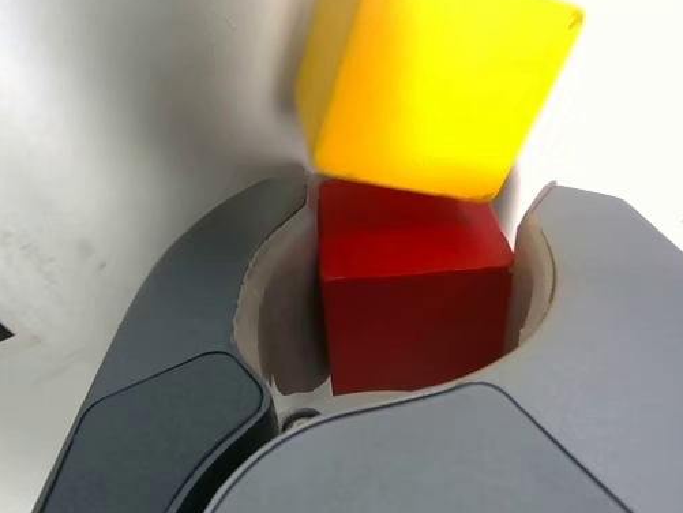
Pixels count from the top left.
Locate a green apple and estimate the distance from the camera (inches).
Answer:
I don't see a green apple.
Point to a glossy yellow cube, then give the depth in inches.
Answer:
x=434, y=68, 3.5 inches
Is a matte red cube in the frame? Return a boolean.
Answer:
True
